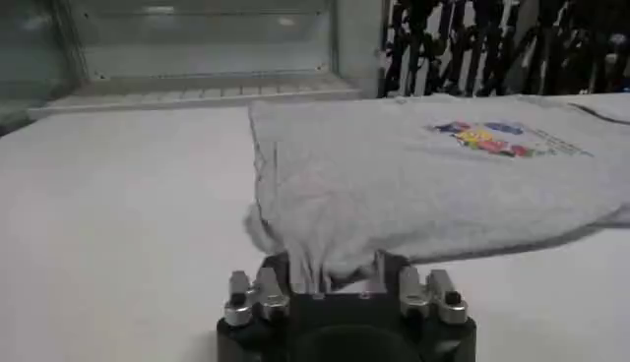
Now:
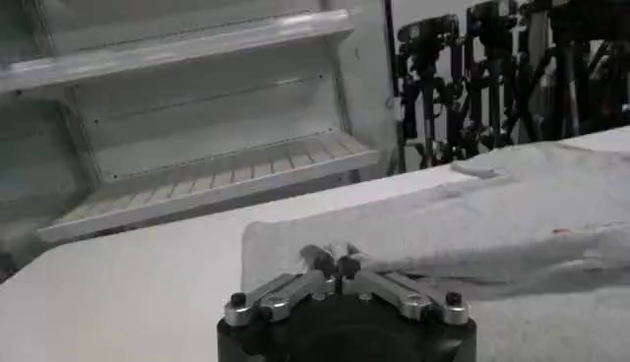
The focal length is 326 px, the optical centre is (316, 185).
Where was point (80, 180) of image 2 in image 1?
[66, 74]
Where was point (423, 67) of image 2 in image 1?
[415, 21]
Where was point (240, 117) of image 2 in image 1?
[234, 39]
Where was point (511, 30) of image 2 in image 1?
[503, 3]
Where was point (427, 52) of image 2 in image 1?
[421, 7]
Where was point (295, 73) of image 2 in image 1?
[295, 4]
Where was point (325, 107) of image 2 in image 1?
[318, 45]
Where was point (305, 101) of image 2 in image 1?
[300, 36]
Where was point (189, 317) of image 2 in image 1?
[190, 159]
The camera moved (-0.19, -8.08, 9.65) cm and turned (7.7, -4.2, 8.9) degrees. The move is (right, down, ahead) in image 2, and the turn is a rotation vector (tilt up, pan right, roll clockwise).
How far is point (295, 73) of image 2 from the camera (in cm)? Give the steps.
In image 1: (295, 4)
Lens distortion: small
With the camera's turn undone = (295, 4) rotated by (-7.7, 4.2, -8.9) degrees = (297, 61)
Parallax in y = 61 - 73 = -12 px
Pixels from centre = 61 - 185 = -124 px
Depth = (focal length * move down - pixels from centre * move ahead) / parallax = (326 * (-8.08) - (-124) * 9.65) / (-12) = (-2634.08 - (-1196.6)) / (-12) = -1437.48 / (-12) = 119.8 cm
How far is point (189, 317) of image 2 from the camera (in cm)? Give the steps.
In image 1: (190, 159)
Lens distortion: small
With the camera's turn undone = (190, 159) rotated by (-7.7, 4.2, -8.9) degrees = (217, 220)
Parallax in y = 220 - 317 = -97 px
Pixels from centre = 220 - 185 = 35 px
Depth = (focal length * move down - pixels from centre * move ahead) / parallax = (326 * (-8.08) - 35 * 9.65) / (-97) = (-2634.08 - 337.75) / (-97) = -2971.83 / (-97) = 30.6 cm
